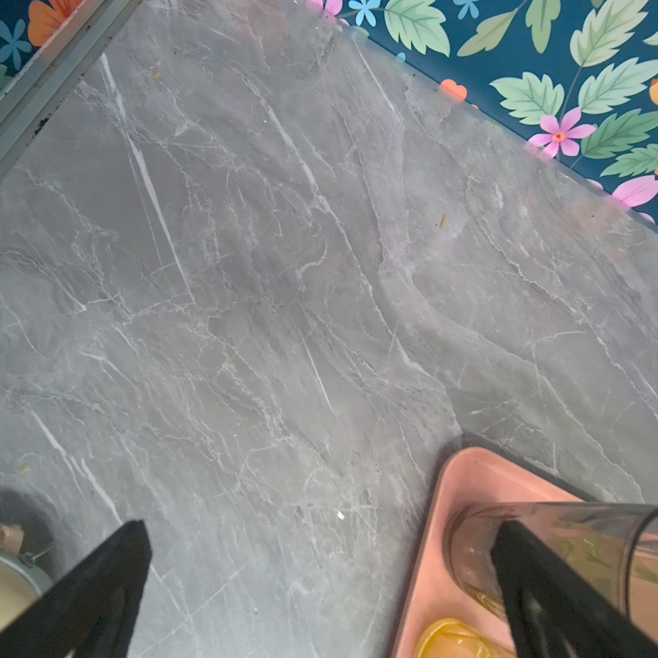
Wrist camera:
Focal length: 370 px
the salmon-pink plastic tray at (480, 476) axial distance ahead of gripper: 15 cm
lateral gap from the fingertips to the salmon-pink plastic tray: Right: 12 cm
